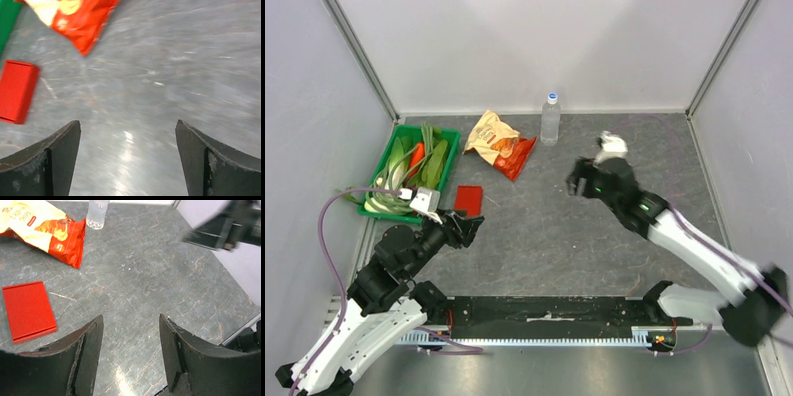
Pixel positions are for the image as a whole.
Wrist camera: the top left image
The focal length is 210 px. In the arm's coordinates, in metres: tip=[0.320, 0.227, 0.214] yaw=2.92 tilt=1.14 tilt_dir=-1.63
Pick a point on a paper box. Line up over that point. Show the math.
Paper box: at (14, 91)
Spot straight below the gripper: (170, 138)
Gap right in the picture ≈ -0.316 m
Gap up in the picture ≈ 0.102 m
Picture right, in the arm's axes = (cos(yaw), sin(yaw)) = (cos(2.92), sin(2.92)) = (-0.976, 0.220)
Picture up, in the arm's axes = (-sin(yaw), cos(yaw)) = (-0.220, -0.976)
Move = gap right × picture right + gap up × picture up = -0.316 × (-0.976, 0.220) + 0.102 × (-0.220, -0.976) = (0.286, -0.169) m
Goal = tip + move = (0.320, 0.227) + (0.286, -0.169) = (0.606, 0.058) m
Distance to move = √(0.286² + (-0.169)²) = 0.332 m
Lined up to begin with (within 0.02 m)? 0.332 ≥ 0.02, so no
